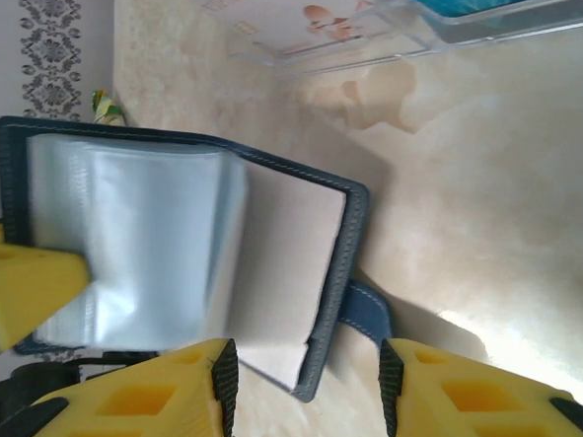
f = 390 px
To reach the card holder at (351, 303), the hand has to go right.
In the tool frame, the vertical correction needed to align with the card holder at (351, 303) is 0.037m down.
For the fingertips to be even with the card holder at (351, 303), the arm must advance 0.066m.
